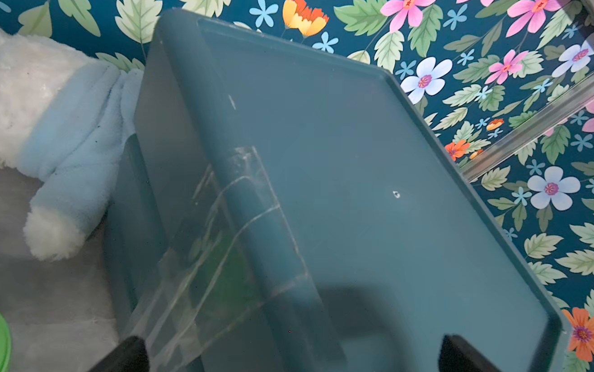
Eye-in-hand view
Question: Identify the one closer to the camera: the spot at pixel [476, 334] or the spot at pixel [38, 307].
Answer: the spot at pixel [476, 334]

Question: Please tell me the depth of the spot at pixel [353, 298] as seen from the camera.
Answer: roughly 11.6 centimeters

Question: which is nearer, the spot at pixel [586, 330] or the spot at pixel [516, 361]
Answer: the spot at pixel [516, 361]

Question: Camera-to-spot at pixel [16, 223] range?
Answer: roughly 25.0 centimeters

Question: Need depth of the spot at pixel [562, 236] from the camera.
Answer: roughly 63.0 centimeters

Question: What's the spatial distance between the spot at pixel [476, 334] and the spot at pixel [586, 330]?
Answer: roughly 69.0 centimeters

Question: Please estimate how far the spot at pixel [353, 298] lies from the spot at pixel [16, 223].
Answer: roughly 28.6 centimeters

